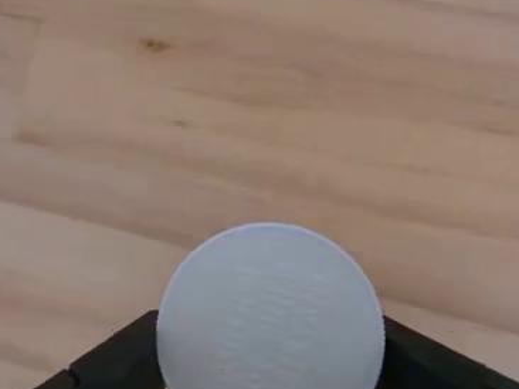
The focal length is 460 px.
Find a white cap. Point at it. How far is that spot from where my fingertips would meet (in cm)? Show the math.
Where the fingertips would meet: at (269, 328), depth ≈ 10.9 cm
White cap: at (272, 324), depth ≈ 9.0 cm
Forward = object depth - fingertip depth = 9.0 - 10.9 = -1.9 cm
Right of the fingertips ≈ -0.1 cm
Down from the fingertips ≈ -0.4 cm
Straight-line distance = √(forward² + right² + down²) = √((-1.9)² + (-0.1)² + (-0.4)²) = 1.9 cm
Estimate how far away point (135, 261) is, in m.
0.165
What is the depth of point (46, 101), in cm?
17.1
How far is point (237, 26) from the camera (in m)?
0.163
